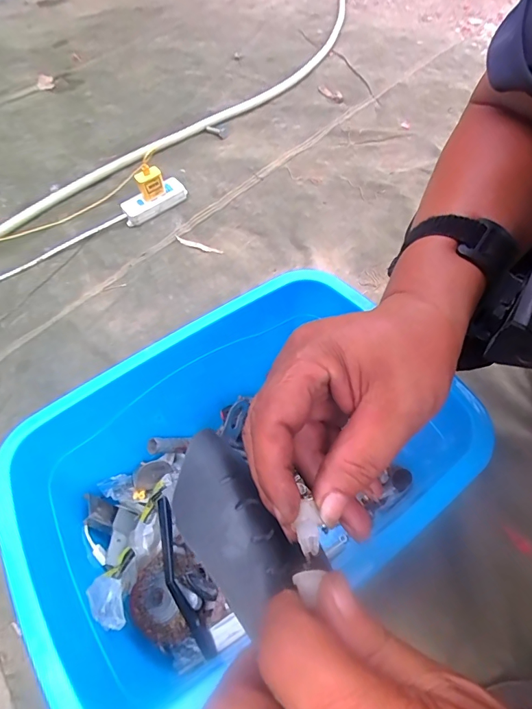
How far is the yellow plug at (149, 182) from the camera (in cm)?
83.2
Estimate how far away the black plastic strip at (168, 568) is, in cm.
41.0
